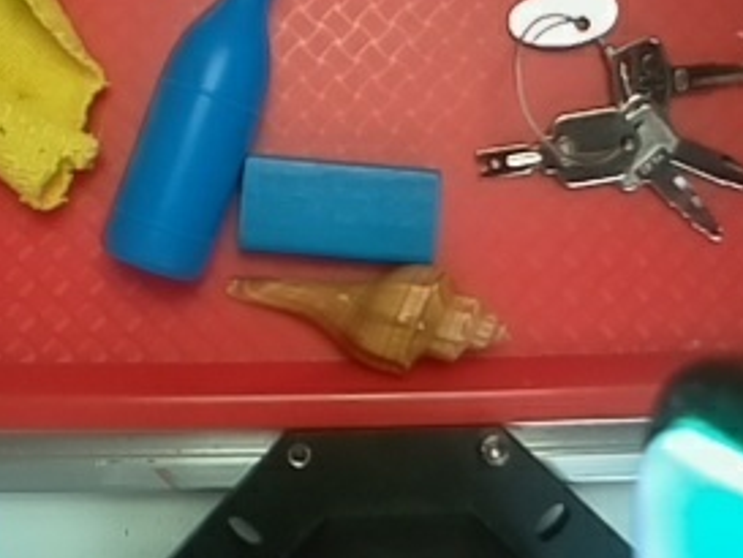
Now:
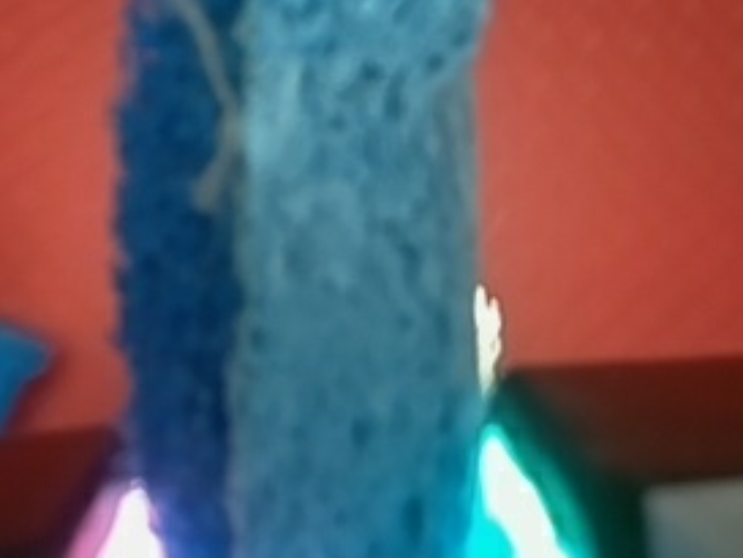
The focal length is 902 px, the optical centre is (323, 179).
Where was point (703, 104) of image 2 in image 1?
out of view
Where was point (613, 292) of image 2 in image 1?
out of view
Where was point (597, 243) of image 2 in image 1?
out of view
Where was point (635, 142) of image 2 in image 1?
out of view
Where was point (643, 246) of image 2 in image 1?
out of view
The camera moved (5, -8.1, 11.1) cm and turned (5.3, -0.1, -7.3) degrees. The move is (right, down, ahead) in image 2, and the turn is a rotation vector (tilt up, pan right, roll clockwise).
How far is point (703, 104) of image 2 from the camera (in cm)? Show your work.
Match in image 1: out of view, so can't triangulate
Estimated depth ≈ 20.7 cm
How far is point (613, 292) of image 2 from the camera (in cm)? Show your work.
Match in image 1: out of view, so can't triangulate
Estimated depth ≈ 19.9 cm
